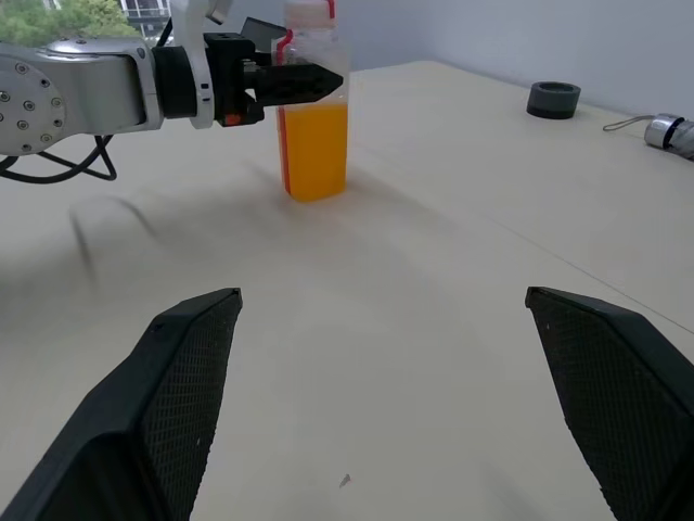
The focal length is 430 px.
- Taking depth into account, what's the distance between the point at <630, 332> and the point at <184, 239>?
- 12.9 in
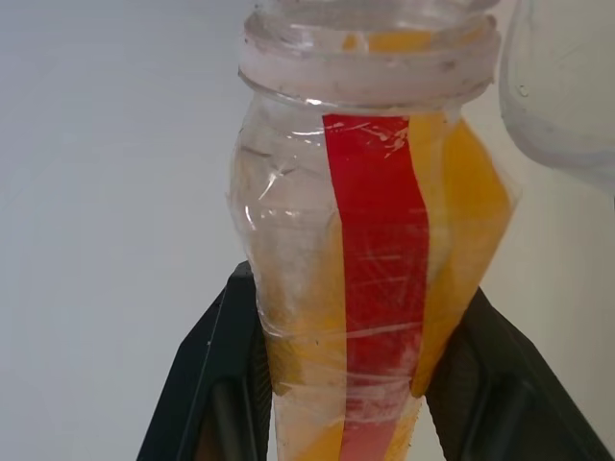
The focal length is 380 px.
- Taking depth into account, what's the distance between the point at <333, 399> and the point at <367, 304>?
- 0.8 in
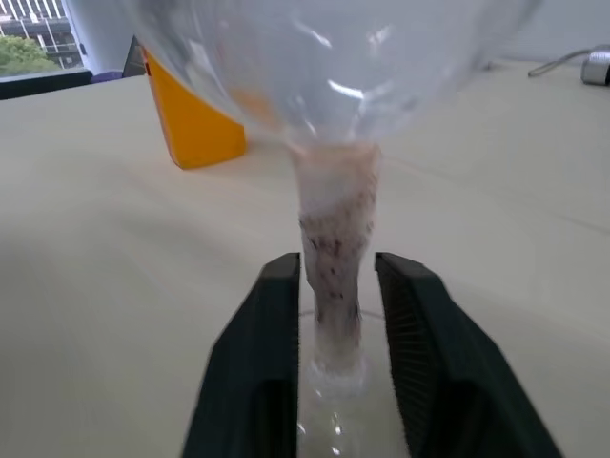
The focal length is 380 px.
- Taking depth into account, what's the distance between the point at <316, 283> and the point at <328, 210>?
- 0.8 in
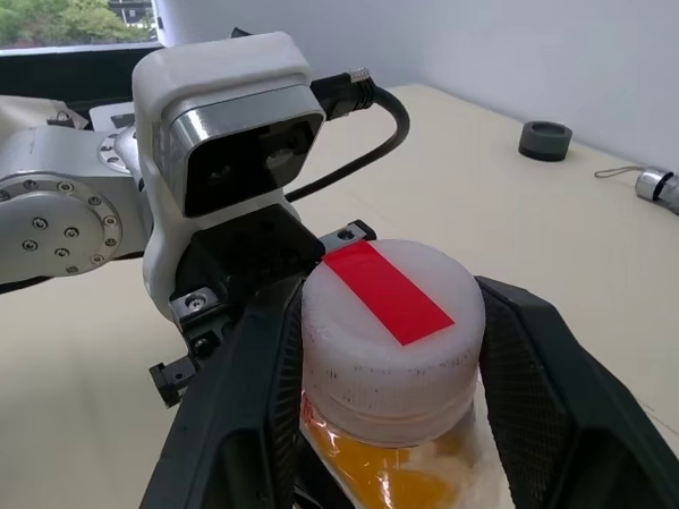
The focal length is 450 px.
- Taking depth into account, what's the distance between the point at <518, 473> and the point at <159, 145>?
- 4.6 in
